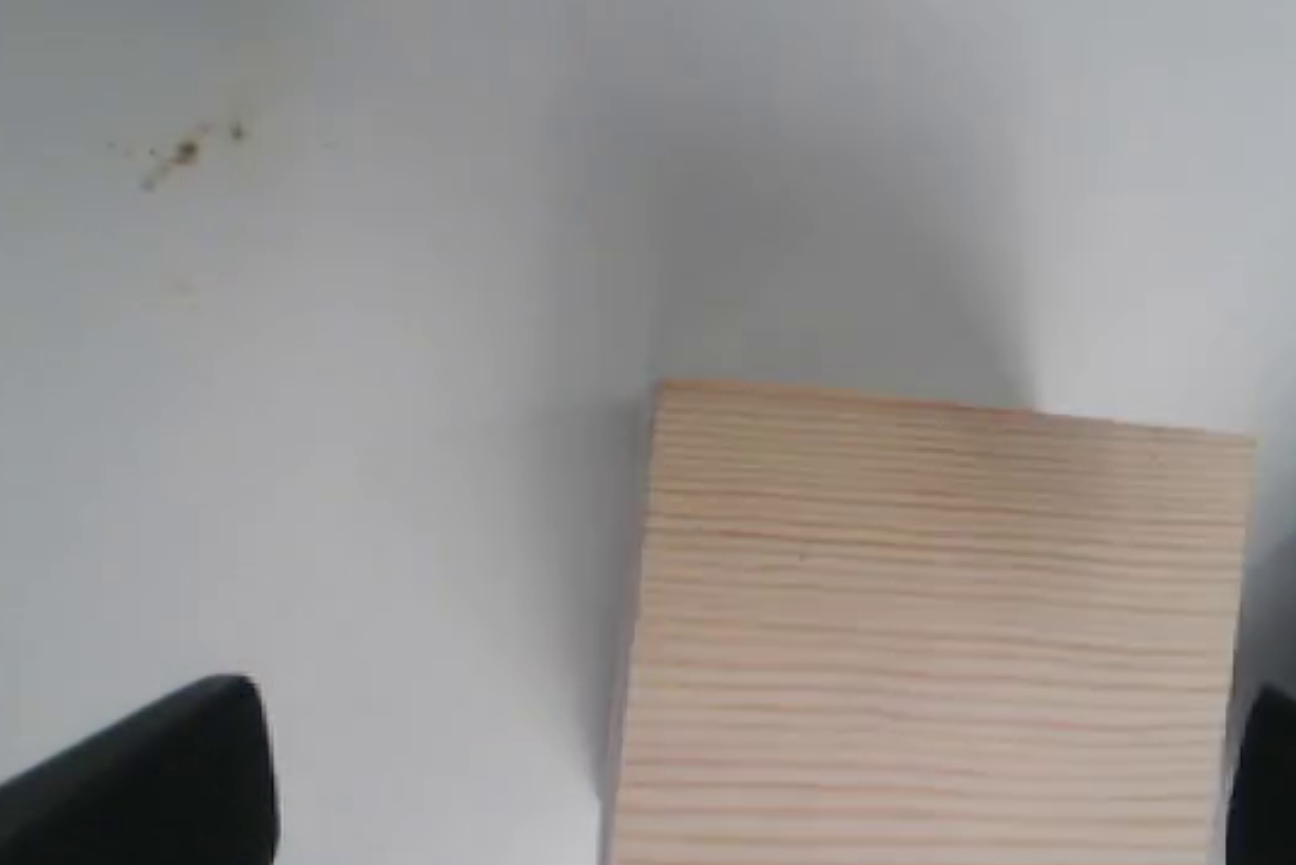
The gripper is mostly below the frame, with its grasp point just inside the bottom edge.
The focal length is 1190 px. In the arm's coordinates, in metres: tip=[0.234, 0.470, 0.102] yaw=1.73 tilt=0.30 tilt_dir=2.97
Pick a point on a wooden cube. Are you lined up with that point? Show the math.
Wooden cube: pixel (924, 713)
Spot straight below the gripper: (726, 747)
Offset right in the picture ≈ 0.025 m
Offset up in the picture ≈ 0.004 m
Picture right, in the arm's axes = (cos(yaw), sin(yaw)) = (cos(1.73), sin(1.73)) = (-0.159, 0.987)
Picture up, in the arm's axes = (-sin(yaw), cos(yaw)) = (-0.987, -0.159)
Move = offset right · picture right + offset up · picture up = 0.025 · (-0.159, 0.987) + 0.004 · (-0.987, -0.159) = (-0.008, 0.024) m
New position = tip + move = (0.234, 0.470) + (-0.008, 0.024) = (0.226, 0.494) m
Distance to move = √((-0.008)² + 0.024²) = 0.025 m
Lined up (within 0.02 m)? 0.025 ≥ 0.02, so no
